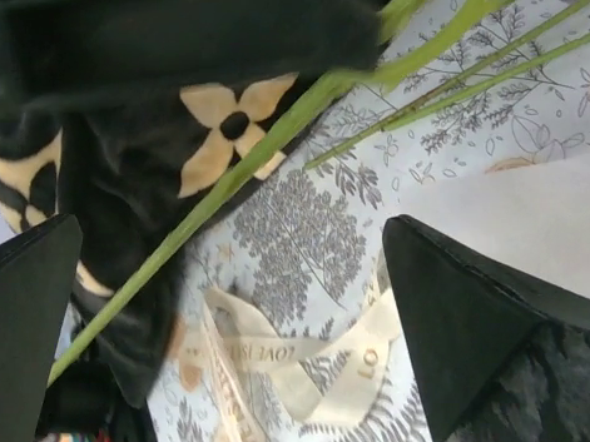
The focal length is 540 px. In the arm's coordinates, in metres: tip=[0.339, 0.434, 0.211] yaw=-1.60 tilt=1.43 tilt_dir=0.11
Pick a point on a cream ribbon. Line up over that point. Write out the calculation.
Cream ribbon: pixel (267, 353)
Going straight down, the gripper lands at: (519, 323)
Error right in the picture ≈ -0.172 m
Error up in the picture ≈ 0.005 m (as if seen from straight overhead; perspective puts the point's pixel below the landing spot)
Picture right, in the arm's axes = (cos(yaw), sin(yaw)) = (cos(-1.60), sin(-1.60)) = (-0.029, -1.000)
Picture up, in the arm's axes = (-sin(yaw), cos(yaw)) = (1.000, -0.029)
Move = error right × picture right + error up × picture up = -0.172 × (-0.029, -1.000) + 0.005 × (1.000, -0.029) = (0.010, 0.172) m
Target = tip + move = (0.339, 0.434) + (0.010, 0.172) = (0.349, 0.606) m
Distance to move = √(0.010² + 0.172²) = 0.172 m
Lined up already (within 0.02 m)? 0.172 ≥ 0.02, so no
